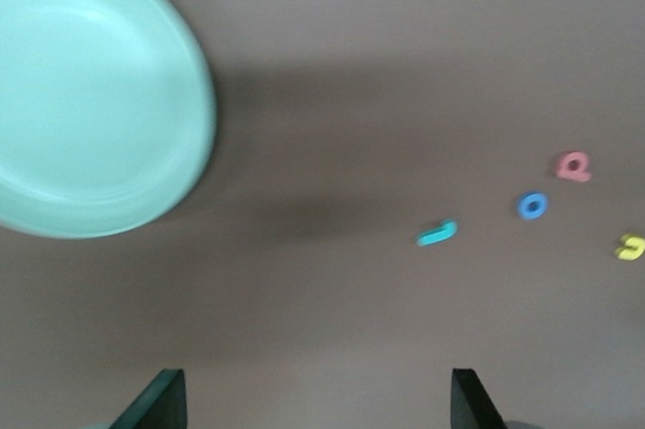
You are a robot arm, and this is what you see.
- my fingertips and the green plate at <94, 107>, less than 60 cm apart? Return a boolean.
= true
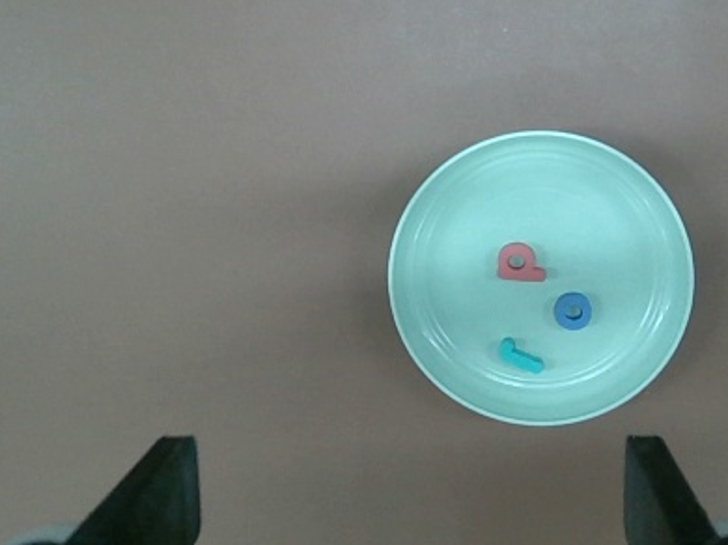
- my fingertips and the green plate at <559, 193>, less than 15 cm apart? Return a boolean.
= false
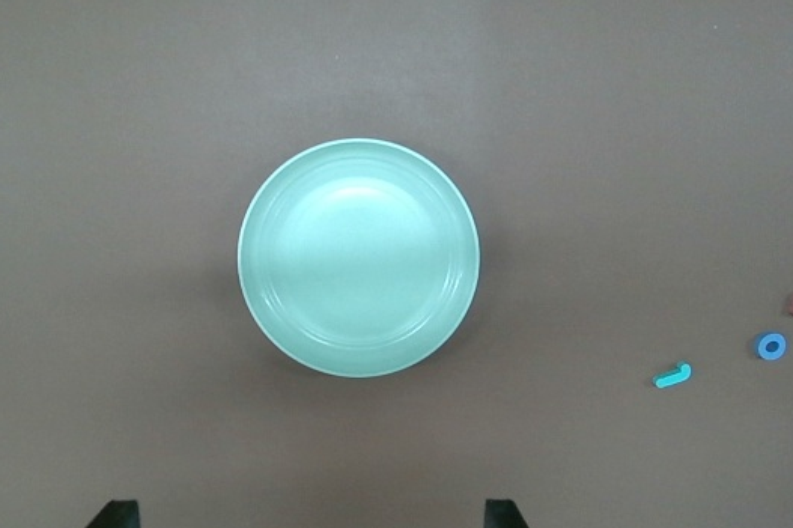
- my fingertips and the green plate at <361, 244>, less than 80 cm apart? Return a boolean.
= true
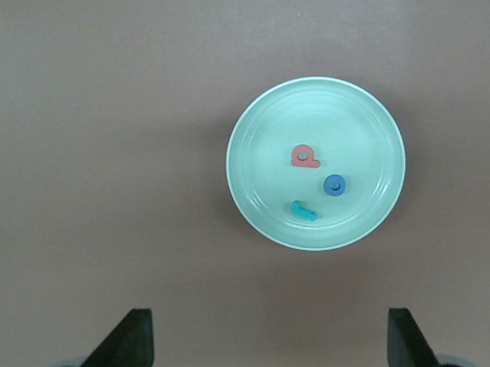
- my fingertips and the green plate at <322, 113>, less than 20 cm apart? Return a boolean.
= false
